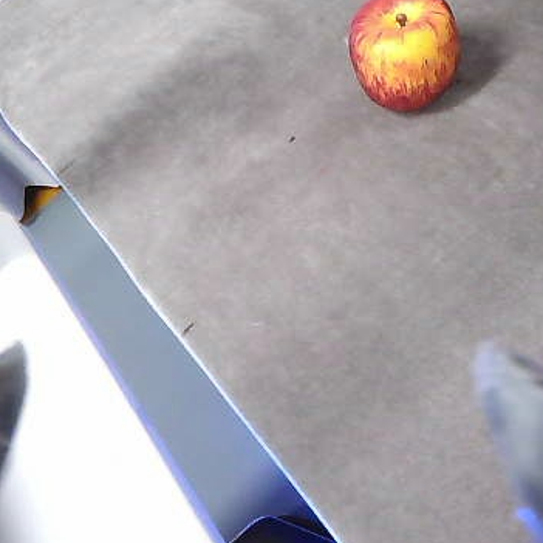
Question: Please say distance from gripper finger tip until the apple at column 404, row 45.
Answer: I estimate 33.7 centimeters.

